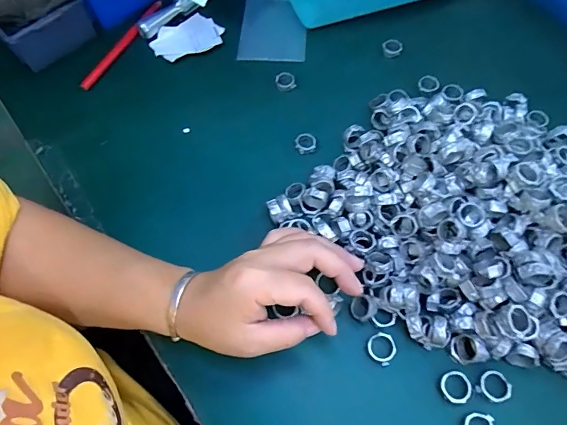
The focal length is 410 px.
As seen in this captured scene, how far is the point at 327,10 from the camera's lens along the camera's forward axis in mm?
470

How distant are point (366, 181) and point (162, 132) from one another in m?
0.260

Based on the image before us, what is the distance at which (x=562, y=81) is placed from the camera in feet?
1.591

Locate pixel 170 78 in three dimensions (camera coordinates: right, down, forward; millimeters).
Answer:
(-138, -164, 500)

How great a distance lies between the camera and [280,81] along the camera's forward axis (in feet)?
1.511

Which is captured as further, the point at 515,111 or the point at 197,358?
the point at 515,111

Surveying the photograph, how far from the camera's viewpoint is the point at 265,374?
330 millimetres

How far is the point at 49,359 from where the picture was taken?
23.1cm

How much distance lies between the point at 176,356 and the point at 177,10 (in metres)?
0.422

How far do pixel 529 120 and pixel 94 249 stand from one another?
425 mm

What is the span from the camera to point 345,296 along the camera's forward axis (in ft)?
1.131

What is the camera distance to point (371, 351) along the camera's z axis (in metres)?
0.323

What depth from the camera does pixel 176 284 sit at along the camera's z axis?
307mm

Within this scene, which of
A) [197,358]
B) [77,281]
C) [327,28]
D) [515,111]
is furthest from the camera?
[327,28]

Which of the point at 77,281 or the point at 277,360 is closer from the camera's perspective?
the point at 77,281

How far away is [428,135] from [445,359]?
0.628 ft

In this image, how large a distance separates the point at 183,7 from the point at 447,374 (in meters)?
0.505

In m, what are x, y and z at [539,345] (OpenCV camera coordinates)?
(0.193, 0.100, 0.308)

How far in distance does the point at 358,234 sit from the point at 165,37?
356mm

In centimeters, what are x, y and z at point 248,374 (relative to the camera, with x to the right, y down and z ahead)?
(-2.8, 13.1, 33.0)

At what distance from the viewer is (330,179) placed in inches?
15.05

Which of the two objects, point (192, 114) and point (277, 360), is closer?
point (277, 360)

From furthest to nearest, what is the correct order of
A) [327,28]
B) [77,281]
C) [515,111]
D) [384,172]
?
[327,28] > [515,111] > [384,172] > [77,281]
